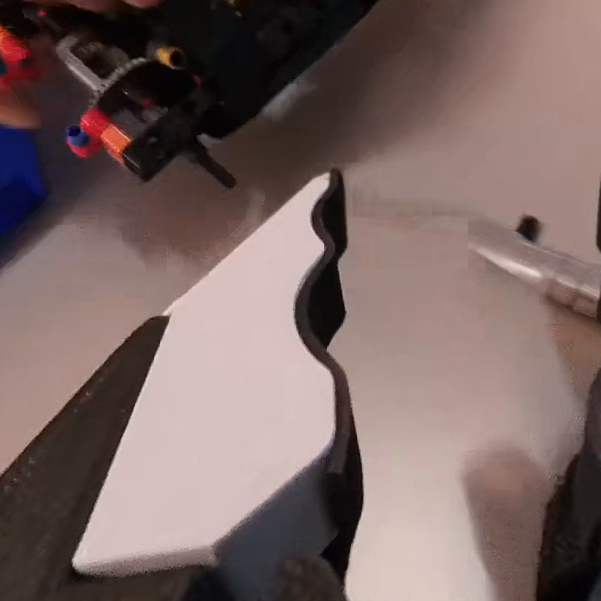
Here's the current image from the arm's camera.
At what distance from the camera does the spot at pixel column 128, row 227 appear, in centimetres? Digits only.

32.6

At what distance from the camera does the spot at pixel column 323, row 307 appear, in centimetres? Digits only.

10.6

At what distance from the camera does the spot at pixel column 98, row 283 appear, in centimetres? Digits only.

31.7

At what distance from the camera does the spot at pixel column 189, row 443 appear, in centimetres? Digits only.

8.0

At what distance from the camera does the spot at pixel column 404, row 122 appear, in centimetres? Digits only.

25.0

